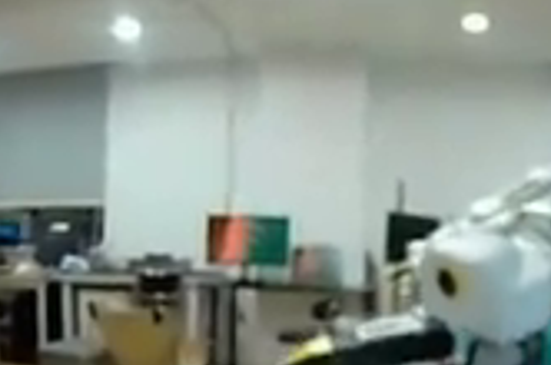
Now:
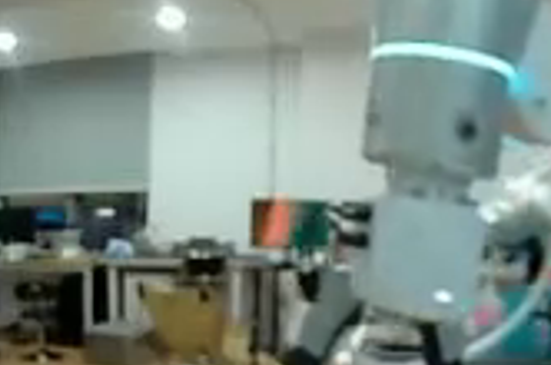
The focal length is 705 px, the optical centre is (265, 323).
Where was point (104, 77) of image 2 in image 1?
[60, 89]
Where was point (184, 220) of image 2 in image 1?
[140, 236]
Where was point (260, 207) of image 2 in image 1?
[217, 223]
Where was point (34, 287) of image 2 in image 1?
out of view
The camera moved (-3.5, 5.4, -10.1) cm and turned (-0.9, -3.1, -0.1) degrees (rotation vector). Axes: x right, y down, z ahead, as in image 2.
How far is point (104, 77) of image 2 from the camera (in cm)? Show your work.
Match in image 1: (60, 89)
Lens distortion: too large to triangulate
Depth by eye ≈ 550.5 cm
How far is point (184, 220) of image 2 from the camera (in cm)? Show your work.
Match in image 1: (140, 236)
Lens distortion: small
Corrected for the turn = (140, 236) rotated by (0.9, 3.1, 0.1) degrees = (179, 225)
Shift in x = 179 − 184 = -5 px, too small to triangulate
Depth by eye ≈ 548.5 cm
